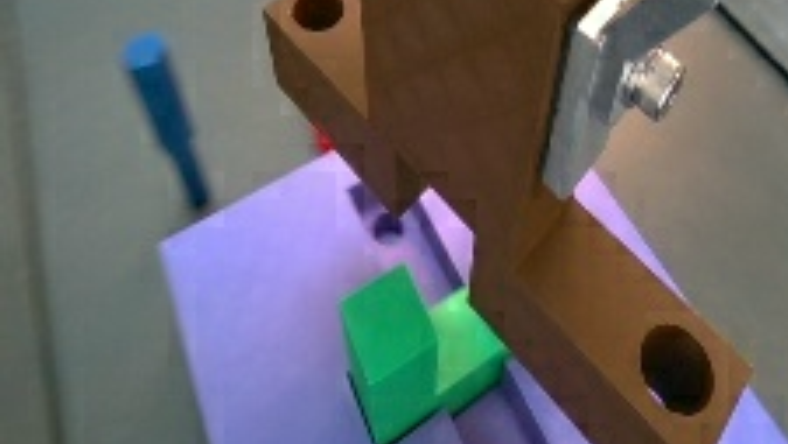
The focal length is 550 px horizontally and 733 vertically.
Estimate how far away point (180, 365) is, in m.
0.312
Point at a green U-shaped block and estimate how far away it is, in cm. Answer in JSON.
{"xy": [408, 361], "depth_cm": 20.6}
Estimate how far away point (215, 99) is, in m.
0.409
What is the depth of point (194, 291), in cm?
27.4
